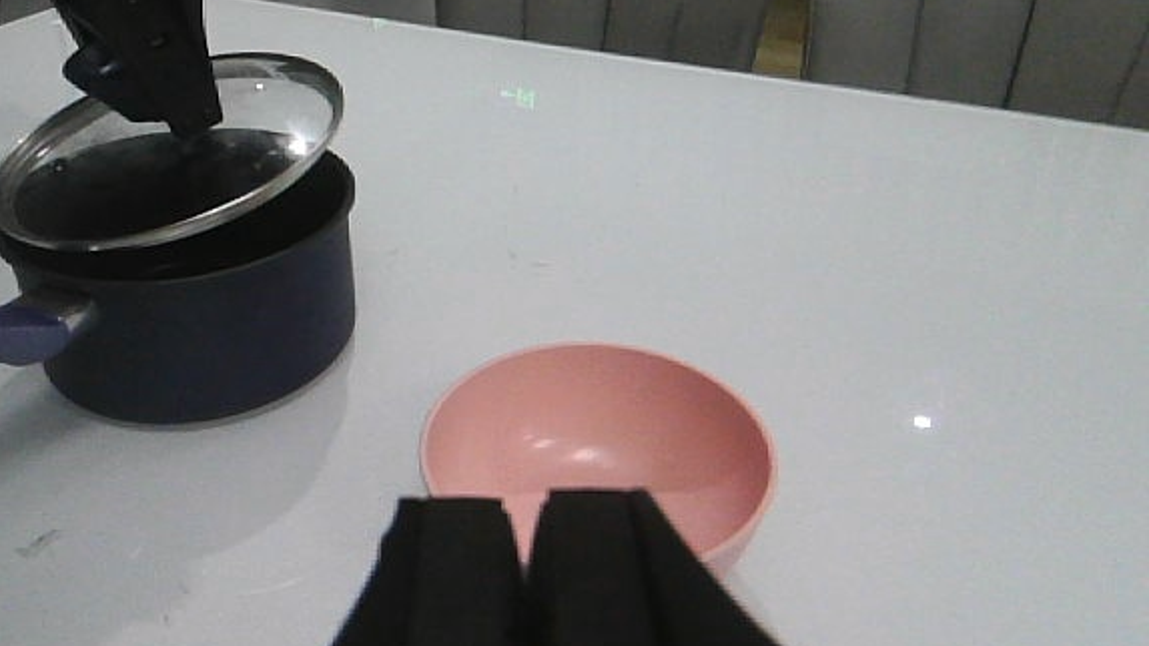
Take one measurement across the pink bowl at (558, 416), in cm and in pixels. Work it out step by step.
Actual size ≈ 13.3 cm
Edge pixels: (424, 439), (773, 467)
Apparent size = √((773 − 424)² + (467 − 439)²) = 350 px
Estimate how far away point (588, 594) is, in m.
0.090
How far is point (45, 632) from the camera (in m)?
0.371
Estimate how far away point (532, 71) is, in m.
0.896
